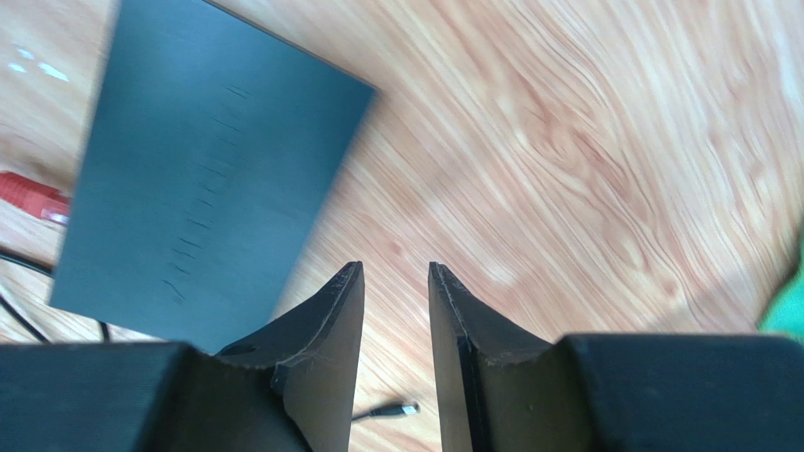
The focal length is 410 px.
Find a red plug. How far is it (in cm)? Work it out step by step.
Pixel: (29, 195)
Endpoints: (28, 213), (39, 183)
Size in the image = √((39 - 28)² + (213 - 183)²) = 32 px
Physical size ≈ 1.4 cm
Distance from the camera = focal length · physical size / size in the image = 410 · 1.4 / 32 = 17.9 cm
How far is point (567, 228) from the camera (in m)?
0.23
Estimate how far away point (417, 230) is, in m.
0.22
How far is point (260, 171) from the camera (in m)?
0.18
